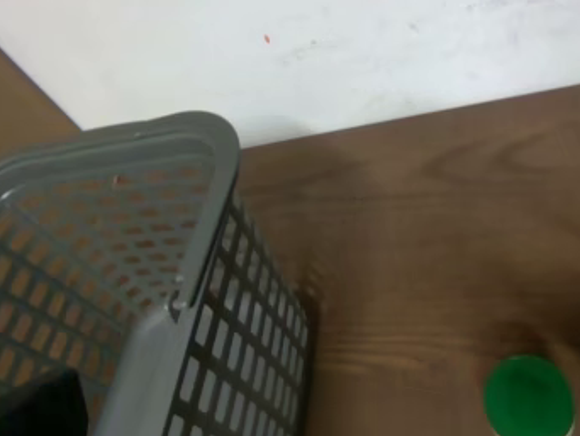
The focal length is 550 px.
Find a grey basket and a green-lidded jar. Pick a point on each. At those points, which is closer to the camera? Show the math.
Grey basket: at (90, 265), depth ~ 57.8 cm
Green-lidded jar: at (528, 391), depth ~ 41.6 cm
Comparison: 41.6 < 57.8
Closer to the camera: green-lidded jar
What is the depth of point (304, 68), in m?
0.704
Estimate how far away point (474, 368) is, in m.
0.521
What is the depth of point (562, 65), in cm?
65.9
